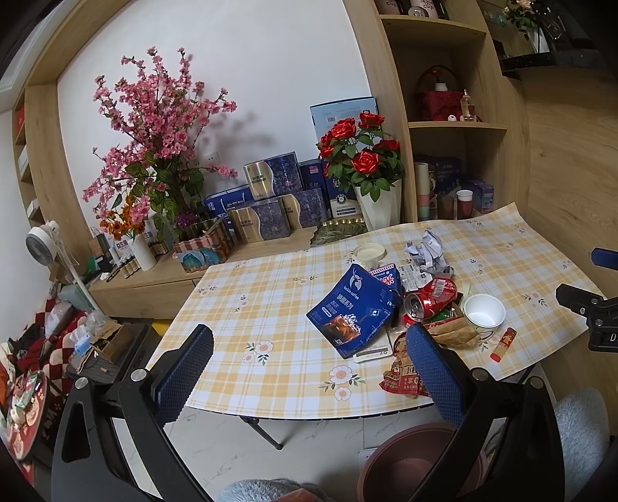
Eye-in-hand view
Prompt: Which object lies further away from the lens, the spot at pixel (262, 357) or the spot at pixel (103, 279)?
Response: The spot at pixel (103, 279).

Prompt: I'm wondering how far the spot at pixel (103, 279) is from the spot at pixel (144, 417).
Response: 1.731 meters.

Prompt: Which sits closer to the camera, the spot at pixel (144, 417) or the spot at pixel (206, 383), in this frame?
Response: The spot at pixel (144, 417).

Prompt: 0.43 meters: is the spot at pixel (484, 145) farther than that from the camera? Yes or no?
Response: Yes.

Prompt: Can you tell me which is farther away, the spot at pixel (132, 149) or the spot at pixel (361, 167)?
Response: The spot at pixel (132, 149).

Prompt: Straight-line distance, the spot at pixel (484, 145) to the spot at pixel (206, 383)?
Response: 1.199 meters.

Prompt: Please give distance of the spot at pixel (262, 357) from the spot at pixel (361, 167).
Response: 0.544 meters.

